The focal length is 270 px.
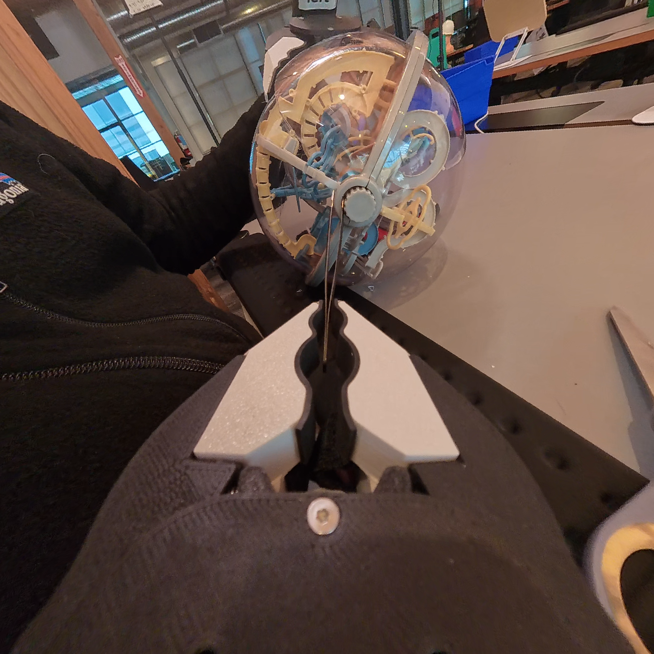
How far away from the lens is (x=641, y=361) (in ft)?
0.488

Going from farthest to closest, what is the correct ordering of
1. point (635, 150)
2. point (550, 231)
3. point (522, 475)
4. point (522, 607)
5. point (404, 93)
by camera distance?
point (635, 150), point (550, 231), point (404, 93), point (522, 475), point (522, 607)

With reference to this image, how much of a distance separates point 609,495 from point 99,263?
11.58 inches

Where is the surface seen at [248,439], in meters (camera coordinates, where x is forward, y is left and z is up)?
(0.066, 0.019, -0.027)

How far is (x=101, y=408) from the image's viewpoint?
0.123 metres

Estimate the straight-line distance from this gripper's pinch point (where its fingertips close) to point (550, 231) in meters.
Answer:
0.260

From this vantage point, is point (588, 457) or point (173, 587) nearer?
point (173, 587)

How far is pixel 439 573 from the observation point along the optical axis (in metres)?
0.043

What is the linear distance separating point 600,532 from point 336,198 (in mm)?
196

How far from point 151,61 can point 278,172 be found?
7.173 metres

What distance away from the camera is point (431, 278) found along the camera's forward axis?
10.99 inches

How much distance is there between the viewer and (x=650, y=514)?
0.312 feet

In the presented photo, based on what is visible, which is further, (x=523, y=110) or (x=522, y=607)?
(x=523, y=110)

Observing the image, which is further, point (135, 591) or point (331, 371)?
point (331, 371)

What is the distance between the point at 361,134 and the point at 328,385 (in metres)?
0.168

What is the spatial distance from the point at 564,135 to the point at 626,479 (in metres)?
0.532

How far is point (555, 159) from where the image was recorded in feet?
1.231

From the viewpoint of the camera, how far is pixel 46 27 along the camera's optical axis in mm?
3999

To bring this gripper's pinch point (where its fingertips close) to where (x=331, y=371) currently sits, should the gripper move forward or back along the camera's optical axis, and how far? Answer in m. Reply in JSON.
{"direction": "forward", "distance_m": 0.048}

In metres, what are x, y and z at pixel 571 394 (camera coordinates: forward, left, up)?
(0.159, -0.142, -0.039)

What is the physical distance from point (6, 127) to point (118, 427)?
236 mm

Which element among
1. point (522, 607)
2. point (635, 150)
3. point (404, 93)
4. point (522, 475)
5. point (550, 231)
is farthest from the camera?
point (635, 150)

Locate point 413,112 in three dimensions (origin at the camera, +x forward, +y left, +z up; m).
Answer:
(0.177, -0.056, 0.138)

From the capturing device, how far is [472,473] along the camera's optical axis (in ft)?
0.198

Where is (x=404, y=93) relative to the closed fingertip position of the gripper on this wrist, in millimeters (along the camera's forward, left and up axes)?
(11, -46, 124)

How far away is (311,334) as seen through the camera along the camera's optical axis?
0.340 feet

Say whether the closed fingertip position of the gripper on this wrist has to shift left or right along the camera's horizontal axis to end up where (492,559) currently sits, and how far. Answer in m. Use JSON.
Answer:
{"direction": "right", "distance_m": 0.026}
